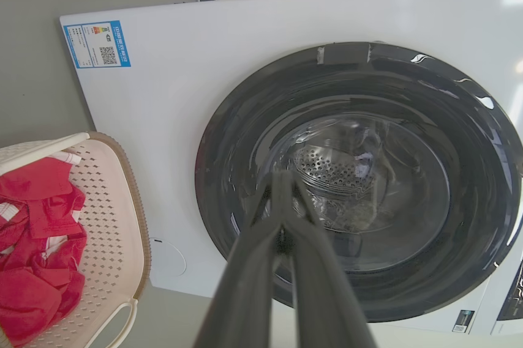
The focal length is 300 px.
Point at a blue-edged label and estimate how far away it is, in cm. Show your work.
Pixel: (97, 40)
Endpoints: (94, 23), (99, 66)
Span in the image = sqrt((99 - 94)^2 + (66 - 23)^2) = 43 px
True span ≈ 6.2 cm
Distance from the camera = focal length * true span / span in the image = 300 * 6.2 / 43 = 43.3 cm
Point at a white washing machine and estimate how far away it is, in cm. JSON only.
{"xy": [445, 101], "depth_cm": 38.6}
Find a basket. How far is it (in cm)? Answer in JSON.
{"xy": [110, 188], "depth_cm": 45.1}
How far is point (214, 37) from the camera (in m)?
0.409
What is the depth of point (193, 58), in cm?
42.5
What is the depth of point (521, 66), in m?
0.371
